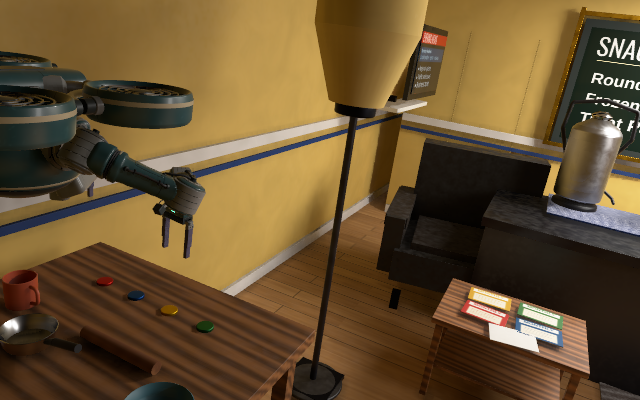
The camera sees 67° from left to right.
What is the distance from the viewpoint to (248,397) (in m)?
1.202

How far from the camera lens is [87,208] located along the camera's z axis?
1.969 meters

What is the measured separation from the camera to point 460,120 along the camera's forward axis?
4700mm

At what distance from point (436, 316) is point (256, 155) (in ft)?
4.760

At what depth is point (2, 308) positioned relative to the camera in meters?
1.404

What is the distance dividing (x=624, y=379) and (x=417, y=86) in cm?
246.2

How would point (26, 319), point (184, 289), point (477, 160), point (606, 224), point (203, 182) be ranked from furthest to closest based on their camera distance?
point (477, 160) > point (606, 224) > point (203, 182) > point (184, 289) > point (26, 319)

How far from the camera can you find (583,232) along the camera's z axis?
9.367ft

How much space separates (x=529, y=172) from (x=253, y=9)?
2201mm

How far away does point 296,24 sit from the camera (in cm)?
309.8

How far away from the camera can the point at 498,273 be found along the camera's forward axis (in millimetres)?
2979

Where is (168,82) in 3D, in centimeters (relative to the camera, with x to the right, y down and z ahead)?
(-70.0, -54.3, 222.1)

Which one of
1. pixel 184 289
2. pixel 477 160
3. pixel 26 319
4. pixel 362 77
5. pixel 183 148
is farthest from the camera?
pixel 477 160

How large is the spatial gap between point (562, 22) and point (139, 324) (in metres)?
4.217

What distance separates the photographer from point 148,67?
2.091m

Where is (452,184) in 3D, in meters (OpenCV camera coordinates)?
(0.998, -0.117, 3.623)

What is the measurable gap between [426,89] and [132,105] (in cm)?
354.1

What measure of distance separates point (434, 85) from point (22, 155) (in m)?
3.910

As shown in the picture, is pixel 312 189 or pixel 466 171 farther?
pixel 312 189

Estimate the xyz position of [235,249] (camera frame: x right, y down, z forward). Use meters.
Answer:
(-0.554, 0.324, 3.150)

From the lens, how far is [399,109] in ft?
12.717
